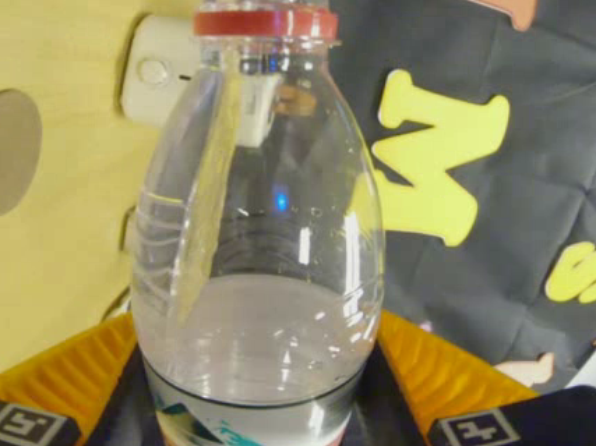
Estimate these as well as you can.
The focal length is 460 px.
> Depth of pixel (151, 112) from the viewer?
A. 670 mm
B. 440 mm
B.
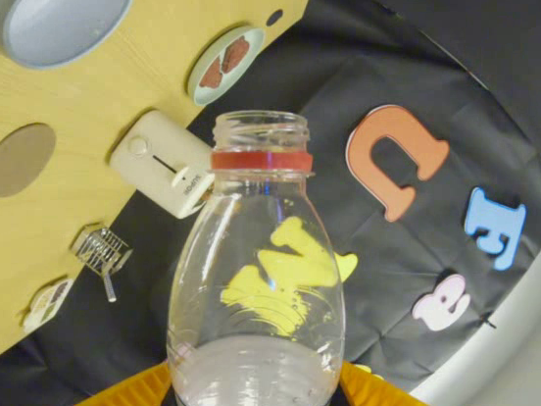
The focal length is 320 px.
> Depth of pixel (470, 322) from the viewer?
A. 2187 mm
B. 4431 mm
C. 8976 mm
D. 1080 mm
D.
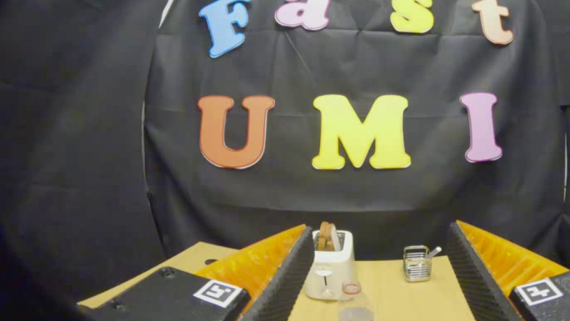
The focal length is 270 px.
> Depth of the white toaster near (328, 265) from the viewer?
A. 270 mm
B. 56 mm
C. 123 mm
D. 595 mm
D.
